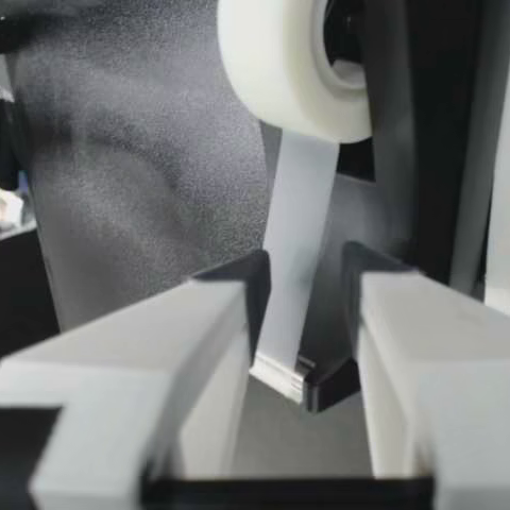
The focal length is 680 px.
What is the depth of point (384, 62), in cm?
14.2
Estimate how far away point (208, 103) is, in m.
0.25
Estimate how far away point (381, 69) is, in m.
0.14
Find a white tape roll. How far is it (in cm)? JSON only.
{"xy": [281, 73], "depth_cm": 13.6}
